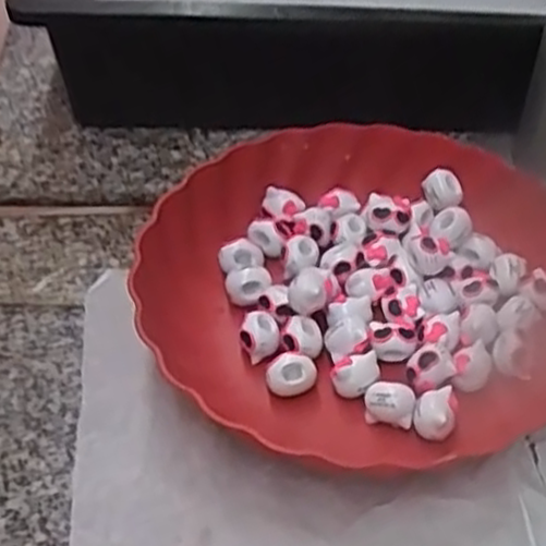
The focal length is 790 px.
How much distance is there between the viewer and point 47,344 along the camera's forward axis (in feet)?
1.482

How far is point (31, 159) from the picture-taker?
0.557 meters

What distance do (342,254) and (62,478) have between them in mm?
201

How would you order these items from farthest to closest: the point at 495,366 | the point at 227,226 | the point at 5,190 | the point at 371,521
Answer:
the point at 5,190, the point at 227,226, the point at 495,366, the point at 371,521

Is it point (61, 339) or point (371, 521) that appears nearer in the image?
point (371, 521)

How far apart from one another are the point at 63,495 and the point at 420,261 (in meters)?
0.226

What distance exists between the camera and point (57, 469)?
15.43 inches

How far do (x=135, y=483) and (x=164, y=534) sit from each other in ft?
0.107

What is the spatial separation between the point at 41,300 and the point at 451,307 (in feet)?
0.770

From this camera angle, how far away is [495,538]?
0.350 m

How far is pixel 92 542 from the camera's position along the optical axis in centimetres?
36.1

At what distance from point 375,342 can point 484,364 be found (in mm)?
61

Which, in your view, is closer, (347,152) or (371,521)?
(371,521)

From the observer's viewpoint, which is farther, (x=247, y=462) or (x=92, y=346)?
(x=92, y=346)

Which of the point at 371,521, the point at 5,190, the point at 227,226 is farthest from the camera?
the point at 5,190

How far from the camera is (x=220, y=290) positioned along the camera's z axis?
1.529ft

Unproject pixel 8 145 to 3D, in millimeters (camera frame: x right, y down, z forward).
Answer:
(-174, -82, 569)

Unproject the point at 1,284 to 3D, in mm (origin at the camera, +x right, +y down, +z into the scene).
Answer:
(-156, 9, 484)

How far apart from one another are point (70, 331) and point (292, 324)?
0.126 meters

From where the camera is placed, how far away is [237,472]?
38.6 centimetres

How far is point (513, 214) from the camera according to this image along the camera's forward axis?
0.478m

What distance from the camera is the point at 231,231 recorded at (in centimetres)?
48.6

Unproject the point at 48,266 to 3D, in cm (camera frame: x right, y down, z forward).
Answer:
(-13.2, -0.2, 49.5)
